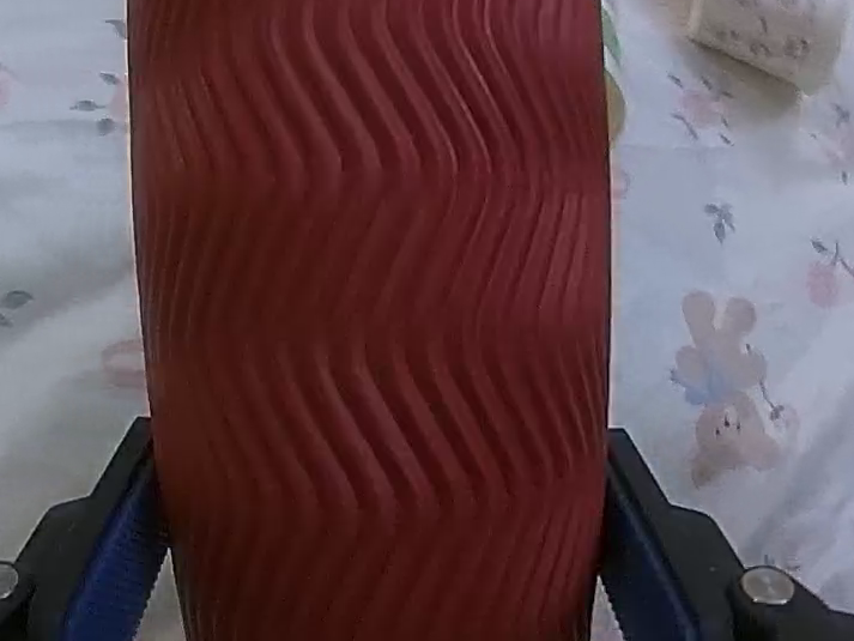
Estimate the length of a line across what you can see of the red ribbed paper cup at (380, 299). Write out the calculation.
Actual size ≈ 6.3 cm
Edge pixels: (141, 310), (611, 290)
Apparent size = √((611 − 141)² + (310 − 290)²) = 470 px
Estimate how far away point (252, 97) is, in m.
0.083
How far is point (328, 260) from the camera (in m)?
0.081
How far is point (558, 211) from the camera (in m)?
0.088
